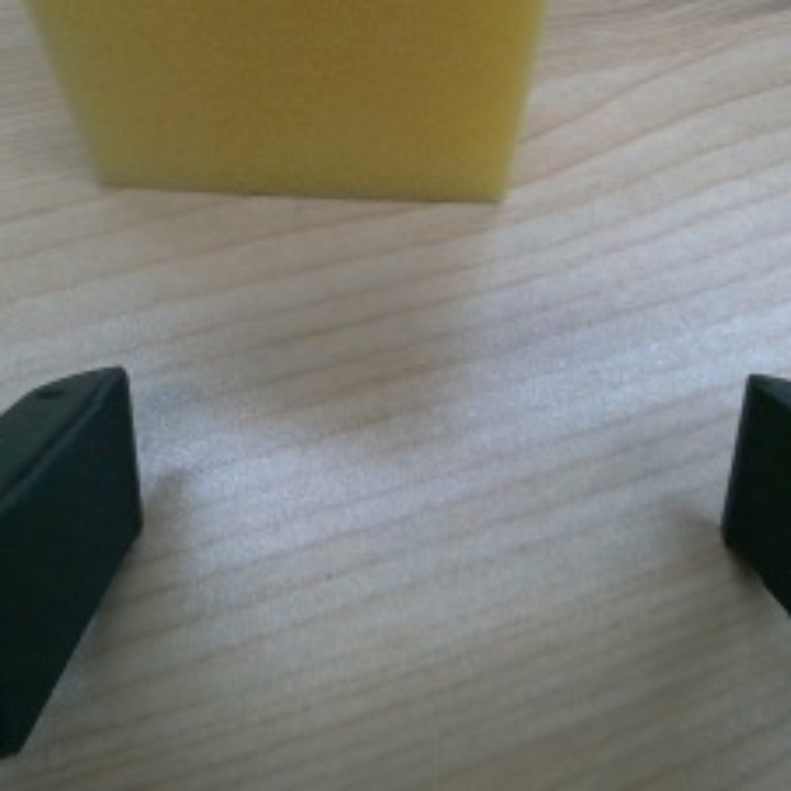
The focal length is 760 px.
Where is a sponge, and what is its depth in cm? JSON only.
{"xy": [295, 64], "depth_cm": 10.6}
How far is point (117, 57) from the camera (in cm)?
10.6
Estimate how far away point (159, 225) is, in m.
0.13
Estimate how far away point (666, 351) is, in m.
0.12
